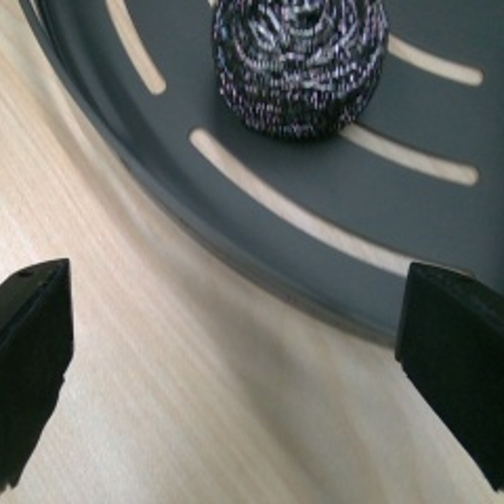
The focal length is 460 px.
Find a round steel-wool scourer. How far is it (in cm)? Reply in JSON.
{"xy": [297, 47], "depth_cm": 14.3}
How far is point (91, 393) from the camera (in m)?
0.169
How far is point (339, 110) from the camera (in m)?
0.151
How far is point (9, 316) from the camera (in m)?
0.074
